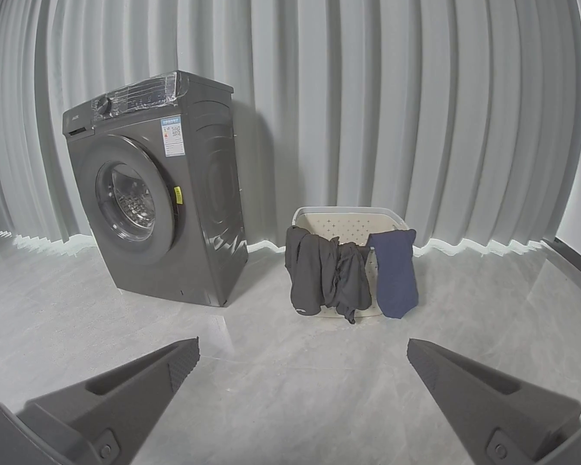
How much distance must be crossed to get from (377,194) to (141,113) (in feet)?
3.58

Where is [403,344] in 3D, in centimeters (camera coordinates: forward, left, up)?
(67.3, -38.2, -38.5)

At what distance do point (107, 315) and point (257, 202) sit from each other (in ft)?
3.04

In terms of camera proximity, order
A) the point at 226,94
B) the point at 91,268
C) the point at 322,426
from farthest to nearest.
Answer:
the point at 91,268 > the point at 226,94 > the point at 322,426

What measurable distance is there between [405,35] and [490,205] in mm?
1037

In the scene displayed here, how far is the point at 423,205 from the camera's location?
109.1 cm

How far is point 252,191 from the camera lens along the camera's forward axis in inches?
46.69

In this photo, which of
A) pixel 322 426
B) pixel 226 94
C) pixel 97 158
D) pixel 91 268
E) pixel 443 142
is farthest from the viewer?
pixel 91 268

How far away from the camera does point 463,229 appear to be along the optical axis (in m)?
1.13

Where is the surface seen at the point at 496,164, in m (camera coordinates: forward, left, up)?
(0.947, -1.158, 0.382)

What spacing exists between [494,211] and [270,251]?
4.450ft

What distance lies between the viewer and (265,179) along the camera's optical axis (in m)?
1.16

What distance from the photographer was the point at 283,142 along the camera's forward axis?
1.04m

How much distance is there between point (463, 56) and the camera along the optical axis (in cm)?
76.5

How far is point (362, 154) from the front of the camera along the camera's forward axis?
999mm

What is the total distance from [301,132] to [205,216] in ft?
2.16

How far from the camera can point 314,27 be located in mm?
780

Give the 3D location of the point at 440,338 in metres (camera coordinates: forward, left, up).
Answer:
(0.667, -0.534, -0.383)

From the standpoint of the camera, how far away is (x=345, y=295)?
654 mm

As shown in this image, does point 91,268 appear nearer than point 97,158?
No

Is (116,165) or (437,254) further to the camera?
(437,254)

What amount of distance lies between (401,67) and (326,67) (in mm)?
356

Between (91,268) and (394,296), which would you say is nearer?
(394,296)
